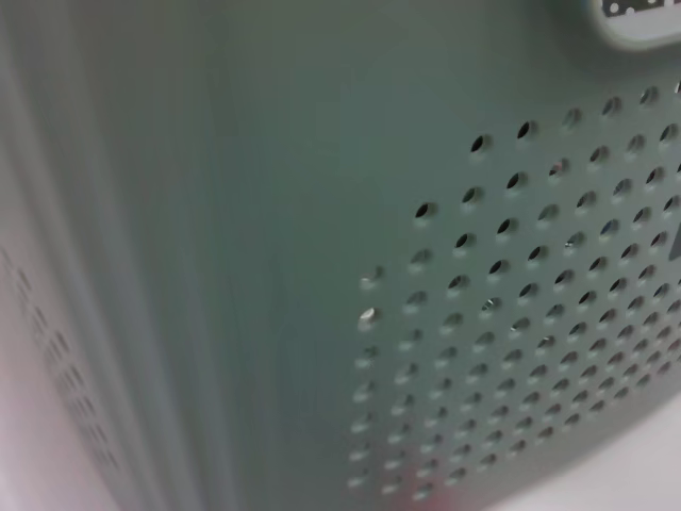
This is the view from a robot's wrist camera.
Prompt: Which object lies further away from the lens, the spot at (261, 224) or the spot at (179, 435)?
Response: the spot at (179, 435)

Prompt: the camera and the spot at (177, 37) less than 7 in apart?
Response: yes

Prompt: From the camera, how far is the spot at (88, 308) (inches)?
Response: 4.4 in

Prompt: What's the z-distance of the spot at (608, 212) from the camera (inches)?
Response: 5.5 in

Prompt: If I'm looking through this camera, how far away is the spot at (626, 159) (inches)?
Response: 5.3 in

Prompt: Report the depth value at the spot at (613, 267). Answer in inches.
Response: 6.1 in

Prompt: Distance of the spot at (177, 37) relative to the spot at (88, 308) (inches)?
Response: 2.1 in

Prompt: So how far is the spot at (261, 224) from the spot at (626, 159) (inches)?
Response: 3.2 in

